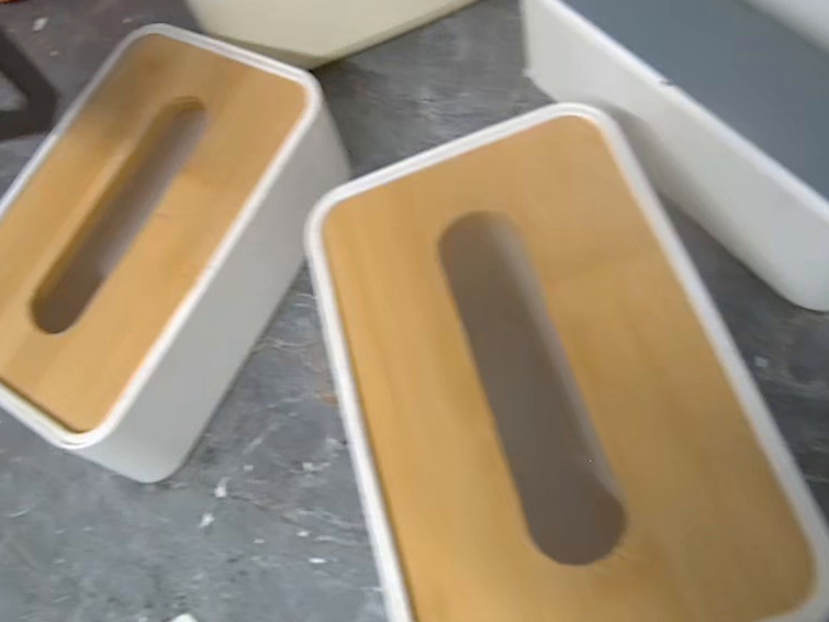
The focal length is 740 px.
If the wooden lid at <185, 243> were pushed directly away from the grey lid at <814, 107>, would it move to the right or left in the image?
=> left
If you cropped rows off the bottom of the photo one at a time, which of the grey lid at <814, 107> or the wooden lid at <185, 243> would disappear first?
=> the wooden lid
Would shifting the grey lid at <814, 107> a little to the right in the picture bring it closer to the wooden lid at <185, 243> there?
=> no
